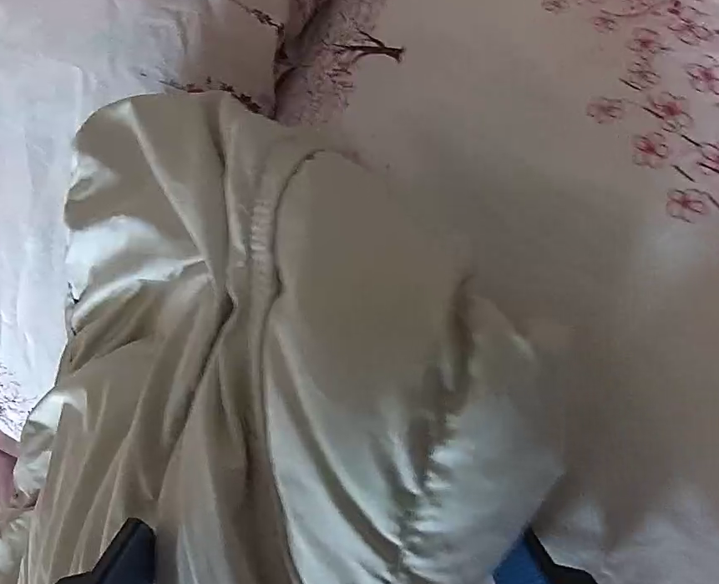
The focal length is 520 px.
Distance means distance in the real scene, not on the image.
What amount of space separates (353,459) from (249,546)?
32 millimetres

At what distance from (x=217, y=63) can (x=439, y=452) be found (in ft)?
0.850

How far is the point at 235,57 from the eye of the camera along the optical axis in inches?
10.69

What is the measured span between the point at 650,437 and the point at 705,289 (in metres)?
0.035

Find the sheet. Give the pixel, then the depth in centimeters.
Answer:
(700, 470), 8.4 centimeters

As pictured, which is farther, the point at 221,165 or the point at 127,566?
the point at 221,165

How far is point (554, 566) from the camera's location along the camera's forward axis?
0.082 m

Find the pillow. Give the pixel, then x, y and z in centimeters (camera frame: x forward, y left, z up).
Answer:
[32,52], at (21.5, 16.8, 13.9)

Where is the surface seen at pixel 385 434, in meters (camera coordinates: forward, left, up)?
(0.085, -0.005, -0.024)

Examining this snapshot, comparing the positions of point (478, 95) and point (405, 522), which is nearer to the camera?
point (405, 522)

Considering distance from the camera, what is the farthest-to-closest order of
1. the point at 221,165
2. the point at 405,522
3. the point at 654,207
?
the point at 221,165 → the point at 654,207 → the point at 405,522

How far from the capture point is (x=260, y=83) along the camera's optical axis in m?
0.291

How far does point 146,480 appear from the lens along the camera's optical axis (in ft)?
0.372

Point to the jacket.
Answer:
(259, 378)

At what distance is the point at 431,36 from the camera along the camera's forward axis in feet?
0.673

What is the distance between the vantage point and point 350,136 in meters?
0.236

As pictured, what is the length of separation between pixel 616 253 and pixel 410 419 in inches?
2.77

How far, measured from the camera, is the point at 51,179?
252 millimetres

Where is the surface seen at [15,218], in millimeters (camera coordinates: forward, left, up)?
(256, 202, 54)

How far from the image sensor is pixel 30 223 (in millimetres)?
260
